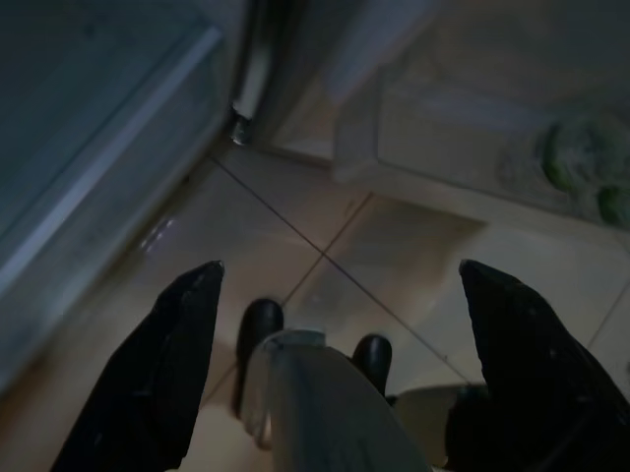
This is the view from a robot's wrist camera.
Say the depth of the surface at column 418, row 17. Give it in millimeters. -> 170 millimetres
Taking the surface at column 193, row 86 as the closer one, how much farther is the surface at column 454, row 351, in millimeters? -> 334 millimetres
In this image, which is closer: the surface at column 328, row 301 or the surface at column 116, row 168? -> the surface at column 116, row 168
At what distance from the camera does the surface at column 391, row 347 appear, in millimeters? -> 680 millimetres
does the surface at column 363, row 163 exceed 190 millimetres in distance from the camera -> yep
